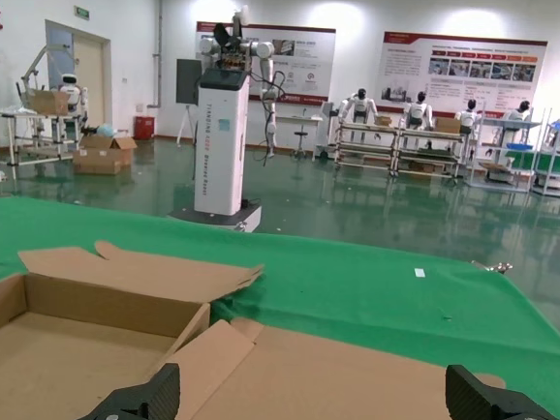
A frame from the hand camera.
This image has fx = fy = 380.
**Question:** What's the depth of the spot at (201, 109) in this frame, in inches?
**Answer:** 97.4

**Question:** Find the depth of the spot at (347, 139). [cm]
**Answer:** 643.5

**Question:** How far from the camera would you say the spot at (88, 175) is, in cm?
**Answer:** 472.5

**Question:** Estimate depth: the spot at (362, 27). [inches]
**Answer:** 251.2

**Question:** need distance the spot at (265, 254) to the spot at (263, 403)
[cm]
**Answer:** 40.0

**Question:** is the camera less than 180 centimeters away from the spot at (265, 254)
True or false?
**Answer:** true

